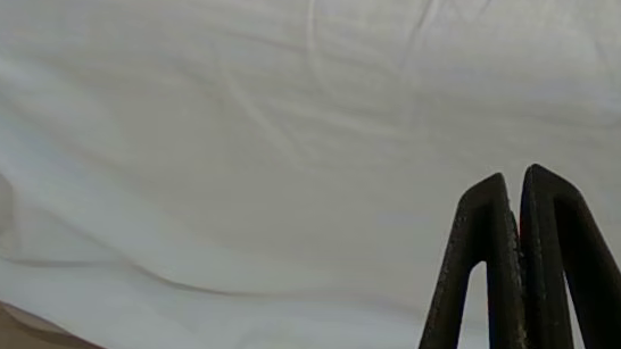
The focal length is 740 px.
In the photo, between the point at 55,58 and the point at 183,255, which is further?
the point at 183,255

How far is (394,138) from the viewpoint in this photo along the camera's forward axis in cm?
36.1

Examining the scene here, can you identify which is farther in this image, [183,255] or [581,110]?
[183,255]

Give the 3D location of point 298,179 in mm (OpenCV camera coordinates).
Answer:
(-5, 3, 403)

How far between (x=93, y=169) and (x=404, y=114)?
0.196m

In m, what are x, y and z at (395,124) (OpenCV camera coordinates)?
(0.041, -0.024, 0.356)

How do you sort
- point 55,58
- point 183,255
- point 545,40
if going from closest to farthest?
1. point 545,40
2. point 55,58
3. point 183,255

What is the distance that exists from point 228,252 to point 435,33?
210mm

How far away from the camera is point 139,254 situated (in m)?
0.488

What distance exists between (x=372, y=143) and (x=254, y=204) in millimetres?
93

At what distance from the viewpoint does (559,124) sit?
323mm

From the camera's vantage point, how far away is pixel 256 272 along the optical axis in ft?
1.571

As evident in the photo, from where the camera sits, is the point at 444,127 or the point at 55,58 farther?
the point at 55,58

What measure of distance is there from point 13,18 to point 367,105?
19.2 centimetres

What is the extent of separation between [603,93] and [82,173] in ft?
0.968

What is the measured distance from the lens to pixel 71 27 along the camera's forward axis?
0.406m

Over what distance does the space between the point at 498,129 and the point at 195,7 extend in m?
0.153

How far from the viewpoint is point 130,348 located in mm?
503

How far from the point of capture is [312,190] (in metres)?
0.405

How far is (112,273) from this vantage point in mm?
518

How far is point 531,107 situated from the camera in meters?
0.324

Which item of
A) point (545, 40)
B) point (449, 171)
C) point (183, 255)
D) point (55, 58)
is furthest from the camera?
point (183, 255)

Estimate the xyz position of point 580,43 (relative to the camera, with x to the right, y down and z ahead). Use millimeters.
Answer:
(116, -57, 311)
